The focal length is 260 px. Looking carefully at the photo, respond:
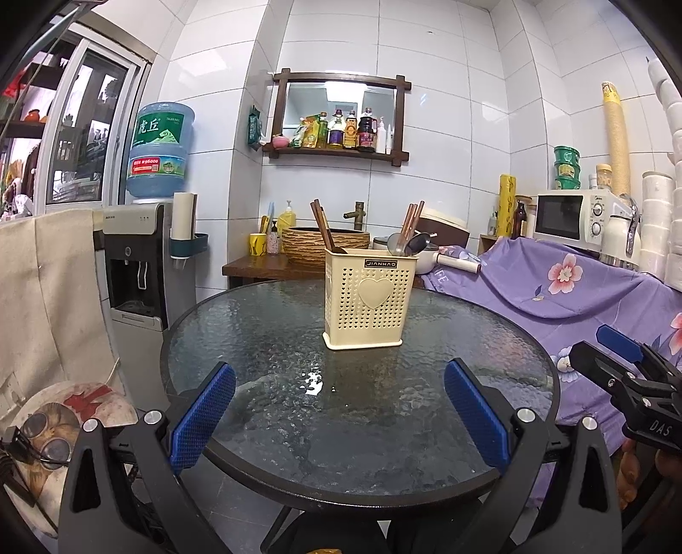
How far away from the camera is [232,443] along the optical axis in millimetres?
208

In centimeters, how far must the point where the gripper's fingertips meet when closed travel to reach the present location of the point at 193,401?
7.5

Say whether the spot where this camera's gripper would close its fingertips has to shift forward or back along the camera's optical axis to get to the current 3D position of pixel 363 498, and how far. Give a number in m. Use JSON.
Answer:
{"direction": "forward", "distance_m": 0.029}

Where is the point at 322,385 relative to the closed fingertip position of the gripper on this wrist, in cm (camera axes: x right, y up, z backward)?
(-2.3, -9.5, -19.4)

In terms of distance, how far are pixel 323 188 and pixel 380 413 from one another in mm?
1274

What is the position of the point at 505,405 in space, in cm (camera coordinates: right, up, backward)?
(5.8, -4.2, -7.2)

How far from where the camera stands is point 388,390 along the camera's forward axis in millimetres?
320

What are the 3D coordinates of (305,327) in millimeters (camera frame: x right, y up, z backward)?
(-67, -79, -502)

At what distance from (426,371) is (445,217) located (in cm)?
101.9

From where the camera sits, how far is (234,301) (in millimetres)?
597

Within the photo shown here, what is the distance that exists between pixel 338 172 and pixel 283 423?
131.9 centimetres

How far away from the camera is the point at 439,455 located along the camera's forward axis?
0.686 ft

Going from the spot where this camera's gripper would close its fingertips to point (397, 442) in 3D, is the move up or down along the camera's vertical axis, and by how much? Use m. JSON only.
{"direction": "down", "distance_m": 0.126}

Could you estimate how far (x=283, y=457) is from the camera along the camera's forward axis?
203 mm

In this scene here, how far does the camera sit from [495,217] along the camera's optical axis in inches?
51.36

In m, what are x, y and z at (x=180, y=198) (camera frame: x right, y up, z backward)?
(-0.555, 0.307, -0.744)

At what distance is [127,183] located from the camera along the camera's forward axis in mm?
701

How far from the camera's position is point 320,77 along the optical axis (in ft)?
3.684

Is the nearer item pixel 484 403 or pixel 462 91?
pixel 484 403

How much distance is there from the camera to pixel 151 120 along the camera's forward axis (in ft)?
2.064

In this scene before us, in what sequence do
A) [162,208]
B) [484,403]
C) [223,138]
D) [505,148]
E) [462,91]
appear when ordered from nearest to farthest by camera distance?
[484,403], [162,208], [223,138], [462,91], [505,148]

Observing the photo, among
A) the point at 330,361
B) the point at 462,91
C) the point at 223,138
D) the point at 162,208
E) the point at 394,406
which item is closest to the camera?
the point at 394,406

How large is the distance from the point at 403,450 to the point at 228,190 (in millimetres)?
1064

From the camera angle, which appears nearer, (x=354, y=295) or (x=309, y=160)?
(x=354, y=295)

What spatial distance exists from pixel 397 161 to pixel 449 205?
392 millimetres

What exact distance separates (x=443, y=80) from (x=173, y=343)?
71.41 inches

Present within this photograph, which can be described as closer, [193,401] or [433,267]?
[193,401]
